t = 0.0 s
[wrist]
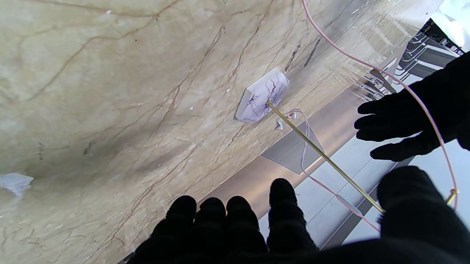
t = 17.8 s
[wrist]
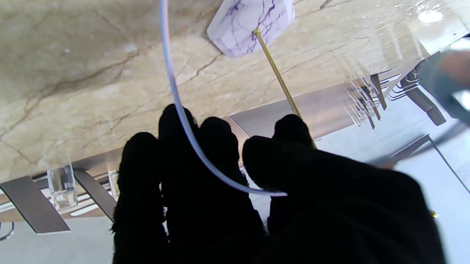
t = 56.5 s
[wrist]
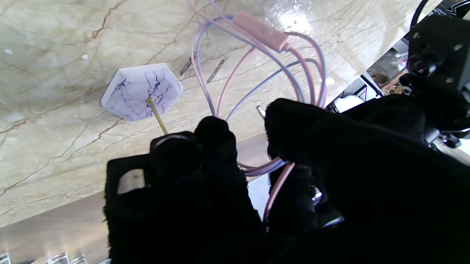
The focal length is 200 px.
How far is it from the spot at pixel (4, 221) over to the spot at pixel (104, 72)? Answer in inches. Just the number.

13.9

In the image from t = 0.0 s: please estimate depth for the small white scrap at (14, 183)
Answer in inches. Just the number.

5.7

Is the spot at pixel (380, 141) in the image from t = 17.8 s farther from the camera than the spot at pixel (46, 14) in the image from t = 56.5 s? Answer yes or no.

yes

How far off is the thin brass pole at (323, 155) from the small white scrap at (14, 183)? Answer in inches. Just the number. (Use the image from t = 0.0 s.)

11.8

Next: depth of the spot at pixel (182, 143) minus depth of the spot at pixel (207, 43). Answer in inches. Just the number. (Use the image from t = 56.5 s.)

-6.8

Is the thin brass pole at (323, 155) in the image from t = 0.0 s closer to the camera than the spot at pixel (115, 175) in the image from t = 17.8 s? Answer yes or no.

yes

